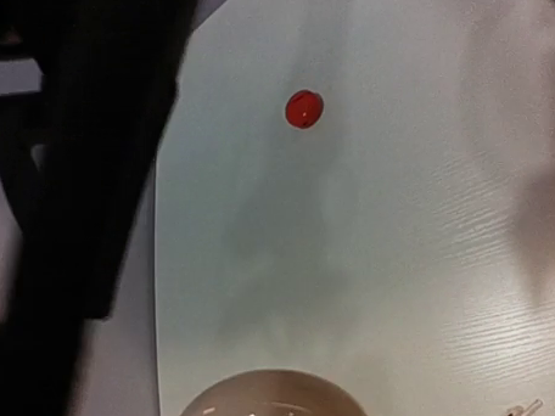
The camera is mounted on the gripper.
range point x=152, y=282 to point x=250, y=134 (centimeters) = 31.5
point-to-point distance point x=460, y=248–point x=101, y=406 (centimeters) = 54.6
real distance point x=545, y=223 to point x=449, y=96 (centimeters) = 16.1
point x=250, y=134 z distance from camera (centimeters) = 59.8
nearer the camera, point x=449, y=96 or point x=545, y=223 = point x=545, y=223
point x=152, y=282 distance to camera (centimeters) = 69.9
